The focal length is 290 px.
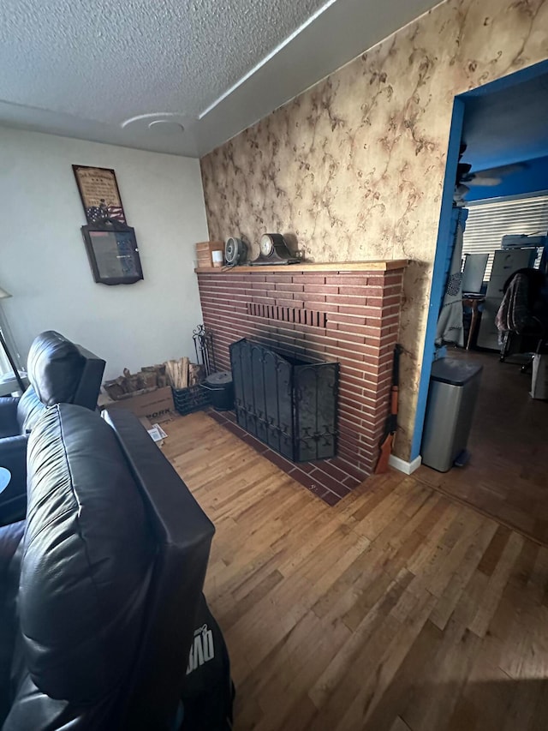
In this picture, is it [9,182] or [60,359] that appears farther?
[9,182]

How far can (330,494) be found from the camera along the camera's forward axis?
1.86 meters

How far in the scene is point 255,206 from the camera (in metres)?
2.59

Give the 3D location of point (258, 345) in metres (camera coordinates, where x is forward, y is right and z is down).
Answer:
(2.31, -0.13, -0.16)

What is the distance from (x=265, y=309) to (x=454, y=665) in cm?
226

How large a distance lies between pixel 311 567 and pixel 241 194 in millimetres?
2908

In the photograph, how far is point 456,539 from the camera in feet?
5.02

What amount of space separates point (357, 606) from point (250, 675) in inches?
19.8

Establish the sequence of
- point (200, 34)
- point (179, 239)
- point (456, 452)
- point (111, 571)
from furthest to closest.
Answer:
point (179, 239)
point (456, 452)
point (200, 34)
point (111, 571)

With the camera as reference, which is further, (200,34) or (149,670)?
(200,34)

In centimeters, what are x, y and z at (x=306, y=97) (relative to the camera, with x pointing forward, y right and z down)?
(194, 22, -178)

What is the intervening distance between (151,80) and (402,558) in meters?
2.99

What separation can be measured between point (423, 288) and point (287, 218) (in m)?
1.25

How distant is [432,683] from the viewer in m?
1.04

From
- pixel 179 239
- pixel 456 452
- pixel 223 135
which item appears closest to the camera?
pixel 456 452

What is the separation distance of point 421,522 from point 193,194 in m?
3.52

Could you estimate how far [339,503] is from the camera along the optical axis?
1.80 meters

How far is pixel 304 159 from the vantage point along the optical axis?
2.07 m

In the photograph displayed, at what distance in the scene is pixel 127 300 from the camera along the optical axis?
293 cm

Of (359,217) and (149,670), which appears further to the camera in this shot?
(359,217)

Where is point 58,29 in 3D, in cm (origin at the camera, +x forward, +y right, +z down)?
(133, -98, -153)

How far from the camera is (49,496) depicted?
650 mm

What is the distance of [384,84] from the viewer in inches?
61.7
